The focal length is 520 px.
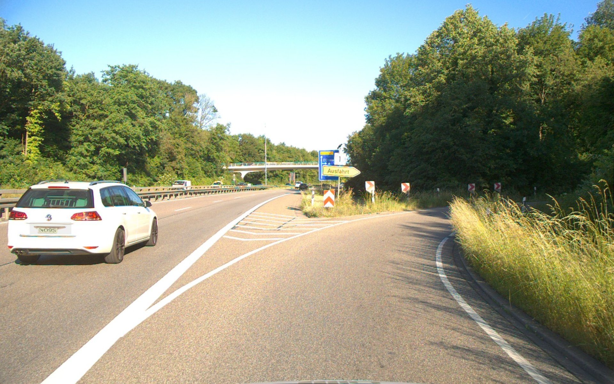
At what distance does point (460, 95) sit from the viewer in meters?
43.9

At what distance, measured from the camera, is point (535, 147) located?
43.0 m

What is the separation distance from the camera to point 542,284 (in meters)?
5.85

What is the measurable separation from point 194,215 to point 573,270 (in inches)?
774

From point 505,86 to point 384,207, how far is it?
75.8 feet

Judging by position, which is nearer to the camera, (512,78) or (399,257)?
(399,257)

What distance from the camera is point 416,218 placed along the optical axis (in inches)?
992

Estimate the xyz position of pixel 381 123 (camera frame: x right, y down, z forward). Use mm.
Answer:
(9706, -8726, 72488)

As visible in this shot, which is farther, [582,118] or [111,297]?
[582,118]

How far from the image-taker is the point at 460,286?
8512 millimetres

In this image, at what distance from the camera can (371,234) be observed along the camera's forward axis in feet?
55.4

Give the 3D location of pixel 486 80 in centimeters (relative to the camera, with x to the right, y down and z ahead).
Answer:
(1617, -959, 4793)

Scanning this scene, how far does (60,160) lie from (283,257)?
69.0 m

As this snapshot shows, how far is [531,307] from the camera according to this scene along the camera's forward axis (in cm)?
661

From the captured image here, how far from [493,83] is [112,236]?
45.3 metres

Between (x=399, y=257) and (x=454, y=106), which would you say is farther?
(x=454, y=106)

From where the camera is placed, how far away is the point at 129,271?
885cm

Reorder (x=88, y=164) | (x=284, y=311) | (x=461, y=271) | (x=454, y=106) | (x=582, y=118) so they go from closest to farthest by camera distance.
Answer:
(x=284, y=311) → (x=461, y=271) → (x=582, y=118) → (x=454, y=106) → (x=88, y=164)

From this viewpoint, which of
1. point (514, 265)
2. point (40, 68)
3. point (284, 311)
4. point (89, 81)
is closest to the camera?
point (284, 311)

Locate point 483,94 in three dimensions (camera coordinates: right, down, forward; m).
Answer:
(14.67, -7.67, 44.11)

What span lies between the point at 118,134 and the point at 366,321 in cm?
7421

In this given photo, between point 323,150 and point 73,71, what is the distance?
36.0 metres

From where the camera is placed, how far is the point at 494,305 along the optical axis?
23.8ft
